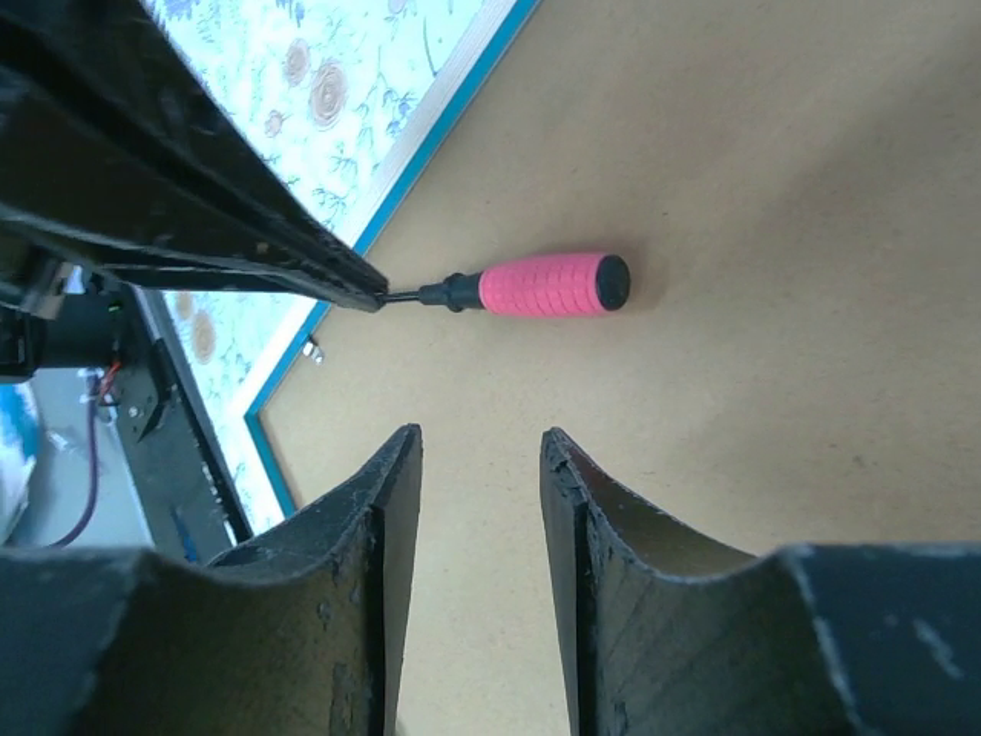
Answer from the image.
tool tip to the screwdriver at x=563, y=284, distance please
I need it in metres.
0.075 meters
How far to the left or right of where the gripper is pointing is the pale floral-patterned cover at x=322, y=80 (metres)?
Left: 0.087 meters
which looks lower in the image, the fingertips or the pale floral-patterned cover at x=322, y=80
The fingertips
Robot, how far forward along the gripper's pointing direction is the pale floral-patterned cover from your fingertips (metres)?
0.258 meters
